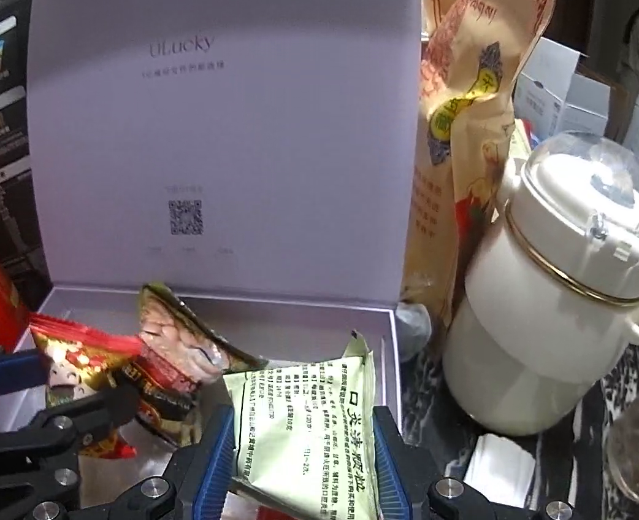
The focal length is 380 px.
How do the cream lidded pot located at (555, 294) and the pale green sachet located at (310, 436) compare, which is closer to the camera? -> pale green sachet
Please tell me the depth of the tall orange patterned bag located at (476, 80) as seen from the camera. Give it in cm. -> 14.3
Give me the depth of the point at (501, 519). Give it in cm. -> 6.2
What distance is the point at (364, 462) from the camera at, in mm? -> 92
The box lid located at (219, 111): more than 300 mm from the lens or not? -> Nope
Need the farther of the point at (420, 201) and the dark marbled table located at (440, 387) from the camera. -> dark marbled table located at (440, 387)
